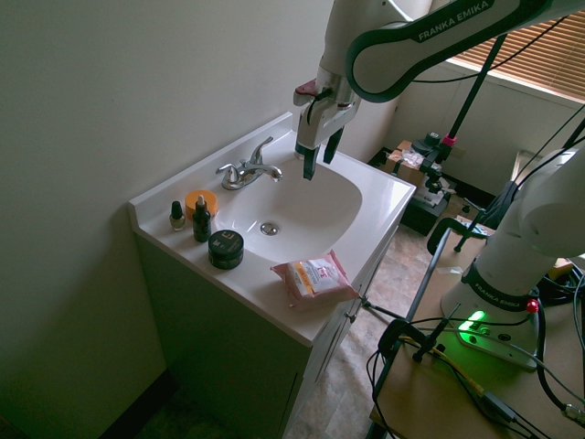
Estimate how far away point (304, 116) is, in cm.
64.3
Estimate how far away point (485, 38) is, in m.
0.455
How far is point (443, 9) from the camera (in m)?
0.458
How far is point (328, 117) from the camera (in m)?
0.671
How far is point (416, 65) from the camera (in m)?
0.494
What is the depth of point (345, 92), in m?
0.646
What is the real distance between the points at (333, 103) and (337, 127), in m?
0.078
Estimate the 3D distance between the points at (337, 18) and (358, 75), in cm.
13.0
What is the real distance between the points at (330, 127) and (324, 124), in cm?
3.3
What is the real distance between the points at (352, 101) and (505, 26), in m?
0.269
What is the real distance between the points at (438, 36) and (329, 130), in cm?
26.7
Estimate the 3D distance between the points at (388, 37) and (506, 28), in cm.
14.1
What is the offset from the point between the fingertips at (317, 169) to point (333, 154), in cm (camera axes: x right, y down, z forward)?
3.5, -3.6, 0.6
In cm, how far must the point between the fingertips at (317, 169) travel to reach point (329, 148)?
5.5
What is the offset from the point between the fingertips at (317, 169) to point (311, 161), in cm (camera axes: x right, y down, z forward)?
-1.8, -0.7, -7.1
